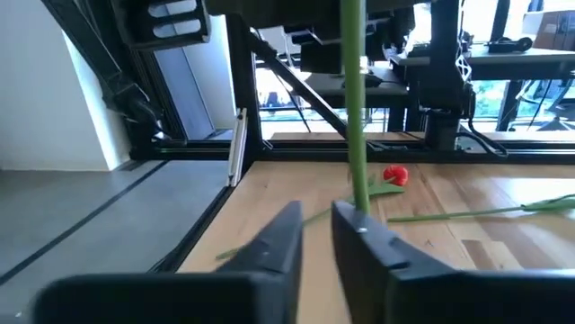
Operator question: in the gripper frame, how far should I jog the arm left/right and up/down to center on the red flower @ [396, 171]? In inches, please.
The sideways and vertical offset from the gripper's axis to the red flower @ [396, 171] is 5.8 in right and 4.5 in down.
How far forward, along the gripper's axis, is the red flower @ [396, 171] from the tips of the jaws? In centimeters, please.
The remaining forward travel before the fingers are even with the red flower @ [396, 171] is 32.3 cm.
